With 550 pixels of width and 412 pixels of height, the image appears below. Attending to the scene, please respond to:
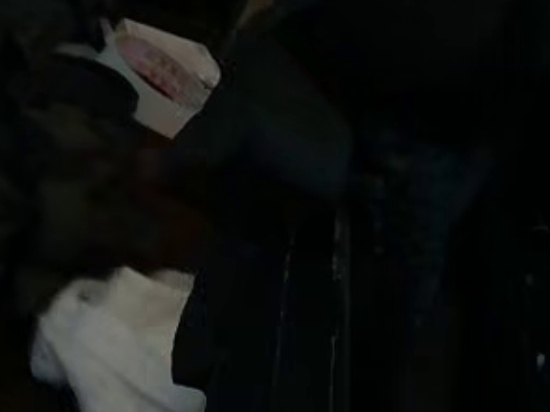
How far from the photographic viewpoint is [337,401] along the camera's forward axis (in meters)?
0.070

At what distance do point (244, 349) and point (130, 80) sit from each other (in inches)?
17.86

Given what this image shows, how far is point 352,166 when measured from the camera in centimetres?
9.3

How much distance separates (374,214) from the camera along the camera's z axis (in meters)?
0.094

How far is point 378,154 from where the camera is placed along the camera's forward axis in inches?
3.69

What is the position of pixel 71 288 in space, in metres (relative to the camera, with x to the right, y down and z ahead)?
(-0.076, 0.030, 0.300)

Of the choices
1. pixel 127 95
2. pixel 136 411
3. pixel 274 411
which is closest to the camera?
pixel 274 411

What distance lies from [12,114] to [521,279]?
28.8 centimetres

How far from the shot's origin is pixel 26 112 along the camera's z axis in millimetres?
330

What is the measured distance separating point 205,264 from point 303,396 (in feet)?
0.182

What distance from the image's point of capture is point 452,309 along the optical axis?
9.1 centimetres

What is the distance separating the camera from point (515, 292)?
3.14 inches

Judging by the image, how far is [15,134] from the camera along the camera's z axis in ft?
1.072

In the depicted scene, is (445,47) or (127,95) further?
(127,95)

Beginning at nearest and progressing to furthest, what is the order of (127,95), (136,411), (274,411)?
(274,411), (136,411), (127,95)

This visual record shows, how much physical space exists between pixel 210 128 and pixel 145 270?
271mm

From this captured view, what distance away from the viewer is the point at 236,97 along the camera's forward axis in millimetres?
89

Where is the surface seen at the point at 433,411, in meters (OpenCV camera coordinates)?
(0.018, 0.023, 0.086)

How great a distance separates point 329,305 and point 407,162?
0.023 m

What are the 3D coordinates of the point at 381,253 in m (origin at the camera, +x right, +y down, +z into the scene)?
(0.013, 0.006, 0.093)

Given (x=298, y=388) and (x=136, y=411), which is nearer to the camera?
(x=298, y=388)

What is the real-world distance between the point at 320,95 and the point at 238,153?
1.3 centimetres
